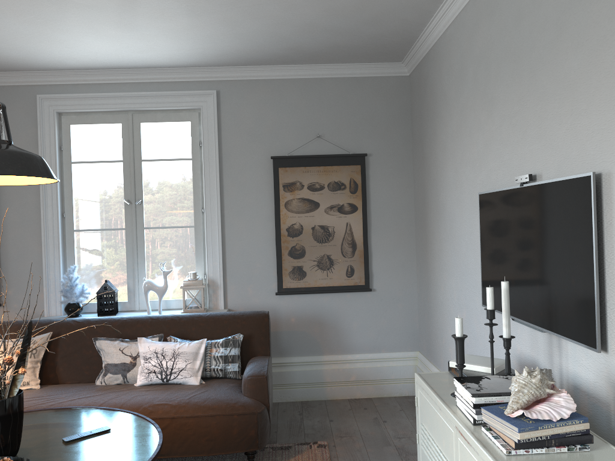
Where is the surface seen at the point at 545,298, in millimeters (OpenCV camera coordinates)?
(955, 286, 2142)

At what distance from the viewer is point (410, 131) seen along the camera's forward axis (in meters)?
4.43

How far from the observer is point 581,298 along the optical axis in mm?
1879

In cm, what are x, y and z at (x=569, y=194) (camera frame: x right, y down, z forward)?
(95, -12, 193)

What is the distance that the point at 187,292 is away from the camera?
418cm

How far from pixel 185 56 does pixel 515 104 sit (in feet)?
8.36

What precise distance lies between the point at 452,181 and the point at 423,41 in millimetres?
1100

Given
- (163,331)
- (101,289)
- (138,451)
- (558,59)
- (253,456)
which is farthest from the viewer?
(101,289)

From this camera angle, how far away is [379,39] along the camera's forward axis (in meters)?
3.80

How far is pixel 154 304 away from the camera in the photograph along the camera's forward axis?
4.39 m

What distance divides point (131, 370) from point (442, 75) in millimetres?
2816

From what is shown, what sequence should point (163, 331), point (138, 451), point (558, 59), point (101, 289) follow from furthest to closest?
1. point (101, 289)
2. point (163, 331)
3. point (138, 451)
4. point (558, 59)

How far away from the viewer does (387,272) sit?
4422 millimetres

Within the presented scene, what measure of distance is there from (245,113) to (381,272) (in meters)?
1.73

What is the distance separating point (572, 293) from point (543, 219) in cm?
33

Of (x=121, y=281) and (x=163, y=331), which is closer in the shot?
(x=163, y=331)

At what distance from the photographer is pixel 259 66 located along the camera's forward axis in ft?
14.1

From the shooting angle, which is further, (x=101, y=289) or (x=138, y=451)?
(x=101, y=289)

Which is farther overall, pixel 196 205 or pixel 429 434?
pixel 196 205

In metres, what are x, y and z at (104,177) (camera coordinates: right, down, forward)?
(-1.67, -0.40, 4.38)

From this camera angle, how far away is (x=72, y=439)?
2.41 meters

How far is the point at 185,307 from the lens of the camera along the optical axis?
419cm

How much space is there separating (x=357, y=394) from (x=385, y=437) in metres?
0.83
